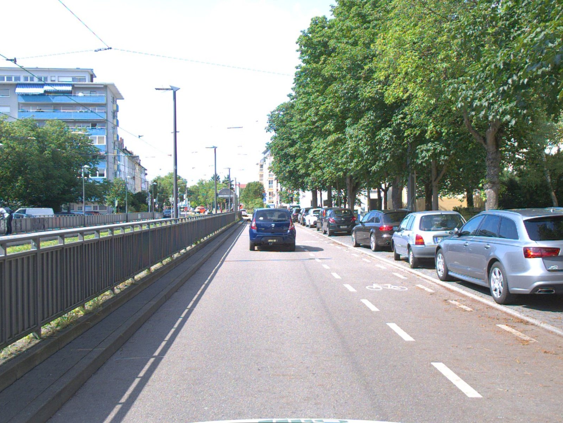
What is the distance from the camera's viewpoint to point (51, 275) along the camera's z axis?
581cm

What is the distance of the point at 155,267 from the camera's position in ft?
39.4

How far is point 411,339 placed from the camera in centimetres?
665

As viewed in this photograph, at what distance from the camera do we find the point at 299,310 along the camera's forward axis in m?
8.68

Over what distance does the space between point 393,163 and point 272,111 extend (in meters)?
35.1

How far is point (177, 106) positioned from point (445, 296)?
30.7ft

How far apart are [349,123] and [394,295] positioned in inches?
782

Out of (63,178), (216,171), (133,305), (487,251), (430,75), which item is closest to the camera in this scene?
(133,305)

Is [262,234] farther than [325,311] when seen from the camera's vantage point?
Yes

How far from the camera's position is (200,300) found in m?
9.73

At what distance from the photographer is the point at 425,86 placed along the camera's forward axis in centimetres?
1981

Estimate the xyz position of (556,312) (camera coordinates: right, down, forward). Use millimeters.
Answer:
(3992, 1394, 8307)

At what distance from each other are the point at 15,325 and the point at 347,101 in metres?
23.7

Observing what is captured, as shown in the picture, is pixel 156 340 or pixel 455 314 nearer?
pixel 156 340

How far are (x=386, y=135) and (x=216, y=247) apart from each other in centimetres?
892

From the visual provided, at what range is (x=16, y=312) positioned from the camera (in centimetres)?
498

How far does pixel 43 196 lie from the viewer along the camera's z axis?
69.1 metres

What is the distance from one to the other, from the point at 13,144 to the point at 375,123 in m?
43.3

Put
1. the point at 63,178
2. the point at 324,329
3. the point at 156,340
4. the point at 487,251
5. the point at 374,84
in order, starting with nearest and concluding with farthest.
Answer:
1. the point at 156,340
2. the point at 324,329
3. the point at 487,251
4. the point at 374,84
5. the point at 63,178

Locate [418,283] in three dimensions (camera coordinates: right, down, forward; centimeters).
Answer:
(285, 142, 1182)

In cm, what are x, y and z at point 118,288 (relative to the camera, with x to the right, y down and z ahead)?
(-249, 111, 865)

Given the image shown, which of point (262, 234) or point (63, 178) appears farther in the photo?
point (63, 178)

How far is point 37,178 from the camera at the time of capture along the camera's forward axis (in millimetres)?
67218
